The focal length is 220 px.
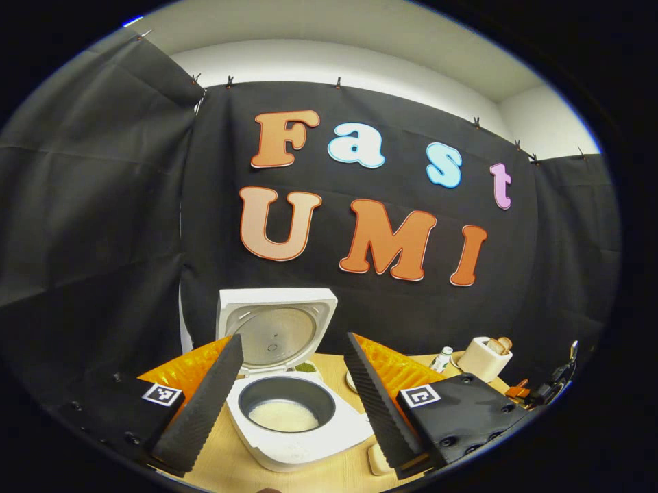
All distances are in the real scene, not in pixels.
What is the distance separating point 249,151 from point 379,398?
0.965 meters

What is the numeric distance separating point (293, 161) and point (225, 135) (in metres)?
0.361

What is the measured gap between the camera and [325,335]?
85.8 cm

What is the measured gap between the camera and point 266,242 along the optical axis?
83.1cm

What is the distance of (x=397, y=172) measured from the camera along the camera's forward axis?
0.830m

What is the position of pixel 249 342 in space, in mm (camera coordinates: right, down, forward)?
(-147, 212, 364)

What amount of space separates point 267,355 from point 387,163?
0.862m

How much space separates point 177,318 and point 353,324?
78.5 cm

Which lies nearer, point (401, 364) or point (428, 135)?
point (401, 364)

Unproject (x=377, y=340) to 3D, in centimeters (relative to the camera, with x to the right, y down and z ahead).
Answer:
(22.6, 46.2, 86.8)

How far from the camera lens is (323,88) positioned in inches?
31.04

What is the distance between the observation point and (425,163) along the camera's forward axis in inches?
32.81

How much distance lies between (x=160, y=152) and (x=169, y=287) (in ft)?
2.100

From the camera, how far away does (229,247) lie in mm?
858

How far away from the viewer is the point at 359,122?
80.8 cm

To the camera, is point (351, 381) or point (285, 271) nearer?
point (351, 381)

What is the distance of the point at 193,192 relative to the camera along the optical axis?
78.6 centimetres

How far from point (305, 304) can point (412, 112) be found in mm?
1058

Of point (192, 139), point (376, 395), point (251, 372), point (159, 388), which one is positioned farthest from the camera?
point (192, 139)

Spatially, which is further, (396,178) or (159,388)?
(396,178)

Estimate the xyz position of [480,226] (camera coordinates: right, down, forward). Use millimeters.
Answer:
(726, -103, 858)

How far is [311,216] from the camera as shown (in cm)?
82.3

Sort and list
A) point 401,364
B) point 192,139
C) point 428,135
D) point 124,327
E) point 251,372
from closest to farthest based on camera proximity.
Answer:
point 401,364 < point 251,372 < point 124,327 < point 192,139 < point 428,135
